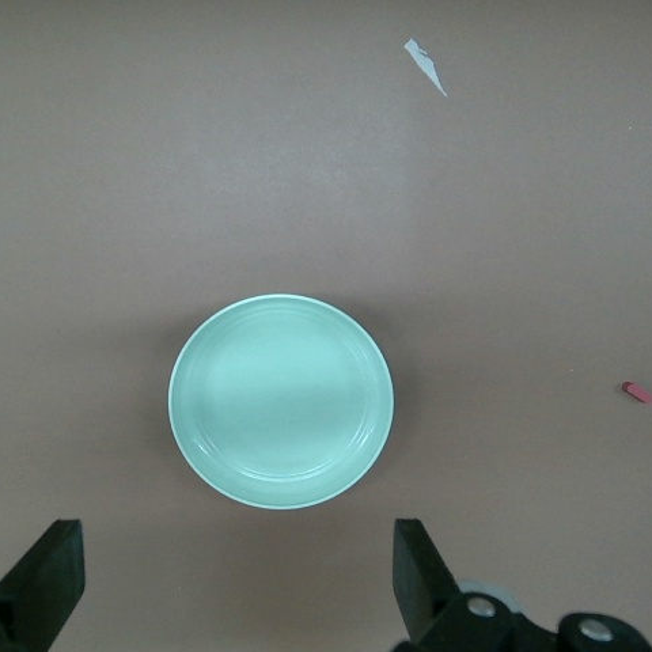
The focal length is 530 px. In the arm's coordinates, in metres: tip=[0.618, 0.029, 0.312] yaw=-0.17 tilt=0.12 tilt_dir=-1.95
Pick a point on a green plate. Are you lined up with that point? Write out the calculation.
Green plate: pixel (281, 400)
Spot straight below the gripper: (270, 329)
Error right in the image ≈ 0.009 m
Error up in the image ≈ -0.065 m
Image right, in the arm's axes = (cos(yaw), sin(yaw)) = (cos(-0.17), sin(-0.17)) = (0.986, -0.169)
Image up, in the arm's axes = (-sin(yaw), cos(yaw)) = (0.169, 0.986)
Move = error right × image right + error up × image up = 0.009 × (0.986, -0.169) + (-0.065) × (0.169, 0.986) = (-0.002, -0.066) m
Target = tip + move = (0.618, 0.029) + (-0.002, -0.066) = (0.616, -0.037) m
Distance to move = √((-0.002)² + (-0.066)²) = 0.066 m
Lined up (within 0.02 m)? 0.066 ≥ 0.02, so no
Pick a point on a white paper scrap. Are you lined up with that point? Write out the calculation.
White paper scrap: pixel (425, 65)
Spot straight below the gripper: (270, 329)
Error right in the image ≈ 0.133 m
Error up in the image ≈ 0.221 m
Image right, in the arm's axes = (cos(yaw), sin(yaw)) = (cos(-0.17), sin(-0.17)) = (0.986, -0.169)
Image up, in the arm's axes = (-sin(yaw), cos(yaw)) = (0.169, 0.986)
Move = error right × image right + error up × image up = 0.133 × (0.986, -0.169) + 0.221 × (0.169, 0.986) = (0.168, 0.195) m
Target = tip + move = (0.618, 0.029) + (0.168, 0.195) = (0.786, 0.224) m
Distance to move = √(0.168² + 0.195²) = 0.257 m
Lined up (within 0.02 m)? 0.257 ≥ 0.02, so no
